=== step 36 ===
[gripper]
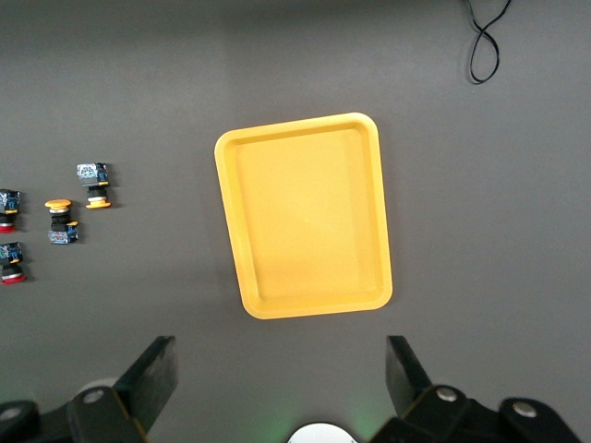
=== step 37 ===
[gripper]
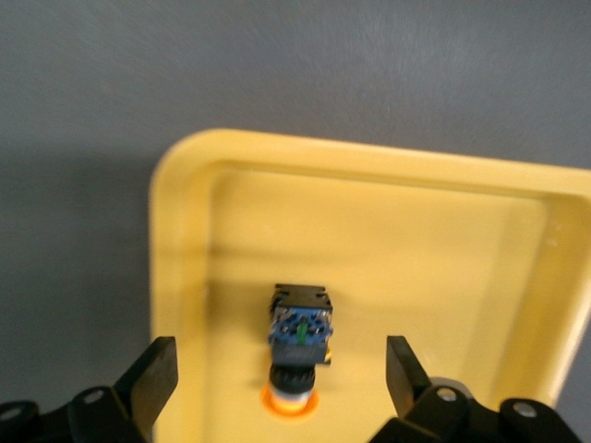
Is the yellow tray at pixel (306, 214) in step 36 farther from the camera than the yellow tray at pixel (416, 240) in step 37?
Yep
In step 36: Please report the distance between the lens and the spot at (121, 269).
Approximately 68.1cm
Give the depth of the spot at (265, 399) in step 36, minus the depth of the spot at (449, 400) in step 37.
61.1cm
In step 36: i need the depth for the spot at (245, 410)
Approximately 72.2cm
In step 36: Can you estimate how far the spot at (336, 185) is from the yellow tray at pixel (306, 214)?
Approximately 7.3cm
